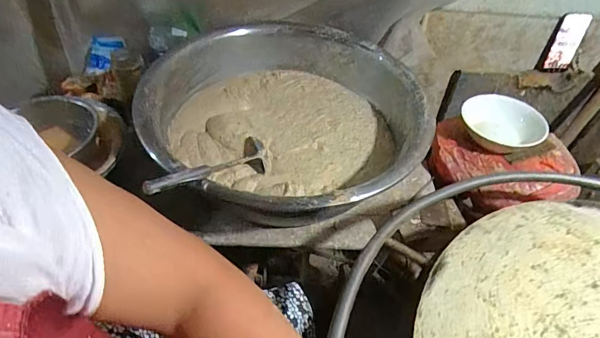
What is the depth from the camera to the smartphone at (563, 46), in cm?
105.6
